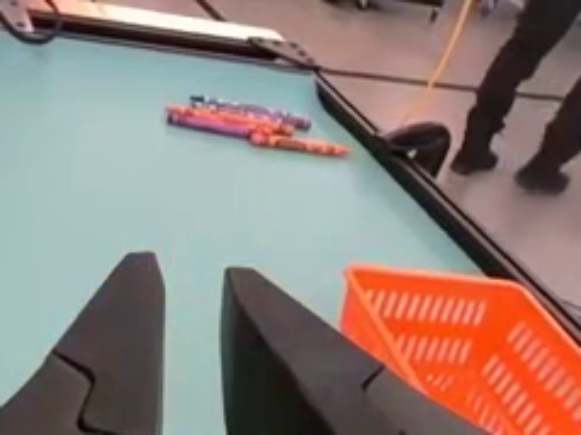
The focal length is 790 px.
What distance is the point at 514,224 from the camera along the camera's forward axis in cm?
276.6

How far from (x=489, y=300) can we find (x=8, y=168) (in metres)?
0.30

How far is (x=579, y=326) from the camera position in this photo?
1.756 feet

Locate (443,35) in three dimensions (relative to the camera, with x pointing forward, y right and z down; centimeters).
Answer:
(464.2, 83.4, -103.2)

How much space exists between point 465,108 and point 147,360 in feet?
12.03

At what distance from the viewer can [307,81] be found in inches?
31.65

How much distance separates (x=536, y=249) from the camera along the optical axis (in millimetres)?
2657

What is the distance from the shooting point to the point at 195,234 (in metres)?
0.51

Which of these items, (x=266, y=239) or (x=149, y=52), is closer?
(x=266, y=239)

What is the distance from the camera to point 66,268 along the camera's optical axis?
436 millimetres

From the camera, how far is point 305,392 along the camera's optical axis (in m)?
0.07

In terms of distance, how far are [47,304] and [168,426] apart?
0.10m

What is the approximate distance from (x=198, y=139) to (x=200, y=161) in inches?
1.31

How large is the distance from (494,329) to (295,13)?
12.571 ft

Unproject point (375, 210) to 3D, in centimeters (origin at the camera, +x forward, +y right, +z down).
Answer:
(62.4, 6.1, -0.6)

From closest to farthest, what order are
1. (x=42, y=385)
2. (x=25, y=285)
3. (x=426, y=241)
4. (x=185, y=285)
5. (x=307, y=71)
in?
(x=42, y=385) → (x=25, y=285) → (x=185, y=285) → (x=426, y=241) → (x=307, y=71)

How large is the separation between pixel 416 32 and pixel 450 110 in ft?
3.80

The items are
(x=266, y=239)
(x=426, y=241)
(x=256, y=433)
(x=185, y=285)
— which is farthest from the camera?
(x=426, y=241)

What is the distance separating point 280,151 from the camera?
65.9cm

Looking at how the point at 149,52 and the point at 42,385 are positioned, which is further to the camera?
the point at 149,52

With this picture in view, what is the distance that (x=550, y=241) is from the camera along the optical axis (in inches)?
108.19

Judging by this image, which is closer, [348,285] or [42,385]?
[42,385]

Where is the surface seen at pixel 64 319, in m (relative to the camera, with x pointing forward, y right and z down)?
(0.399, -0.117, 0.053)
